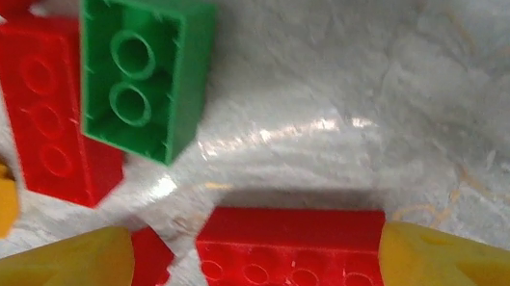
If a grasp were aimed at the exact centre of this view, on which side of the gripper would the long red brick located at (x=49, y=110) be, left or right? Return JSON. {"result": "left"}
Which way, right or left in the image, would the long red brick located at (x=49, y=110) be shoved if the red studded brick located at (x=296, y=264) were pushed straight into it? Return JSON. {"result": "left"}
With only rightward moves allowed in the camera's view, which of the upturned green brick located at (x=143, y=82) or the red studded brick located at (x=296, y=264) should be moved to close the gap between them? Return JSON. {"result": "the upturned green brick"}
